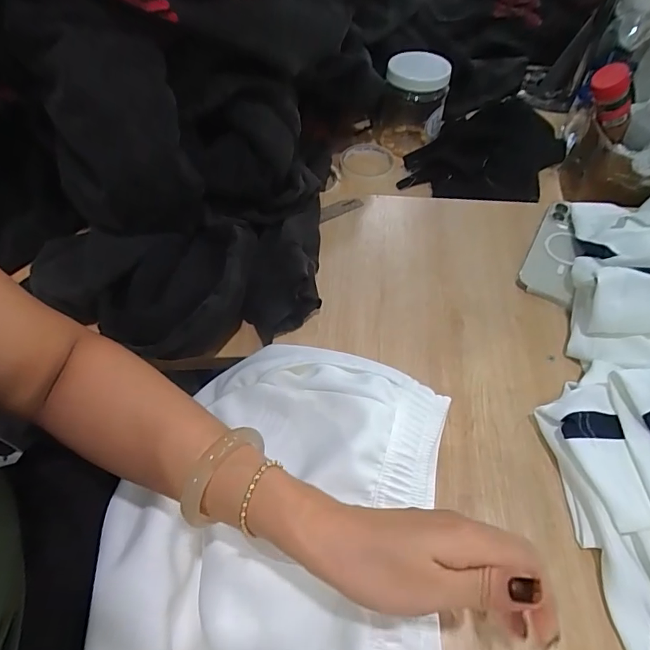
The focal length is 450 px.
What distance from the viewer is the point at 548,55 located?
2.796 ft

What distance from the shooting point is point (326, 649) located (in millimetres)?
280

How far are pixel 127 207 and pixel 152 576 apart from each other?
33.8 centimetres

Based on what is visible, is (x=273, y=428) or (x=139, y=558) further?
(x=273, y=428)

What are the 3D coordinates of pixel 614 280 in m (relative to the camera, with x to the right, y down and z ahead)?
(0.273, -0.042, 0.424)

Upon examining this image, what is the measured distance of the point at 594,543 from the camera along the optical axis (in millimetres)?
346

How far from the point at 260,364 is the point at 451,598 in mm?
261

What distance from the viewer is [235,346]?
0.52 metres

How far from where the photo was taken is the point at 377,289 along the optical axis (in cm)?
50.2

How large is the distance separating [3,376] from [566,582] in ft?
1.35

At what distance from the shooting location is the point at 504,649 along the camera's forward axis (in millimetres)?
315

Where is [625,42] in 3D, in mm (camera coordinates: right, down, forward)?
(429, -403, 642)

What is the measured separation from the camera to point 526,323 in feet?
1.56

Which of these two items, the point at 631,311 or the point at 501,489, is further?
the point at 631,311

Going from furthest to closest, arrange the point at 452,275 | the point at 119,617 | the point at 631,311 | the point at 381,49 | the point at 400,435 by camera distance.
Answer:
the point at 381,49 → the point at 452,275 → the point at 631,311 → the point at 400,435 → the point at 119,617

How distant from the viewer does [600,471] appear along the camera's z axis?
35.8cm

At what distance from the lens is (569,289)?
1.622 feet

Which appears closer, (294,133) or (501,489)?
(501,489)

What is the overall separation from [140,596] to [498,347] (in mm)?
375

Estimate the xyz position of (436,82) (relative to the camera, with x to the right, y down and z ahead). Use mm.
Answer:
(156, -340, 630)

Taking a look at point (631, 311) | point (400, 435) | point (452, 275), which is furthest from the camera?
point (452, 275)

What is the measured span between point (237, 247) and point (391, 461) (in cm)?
27.7

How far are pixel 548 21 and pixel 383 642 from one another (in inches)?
40.97
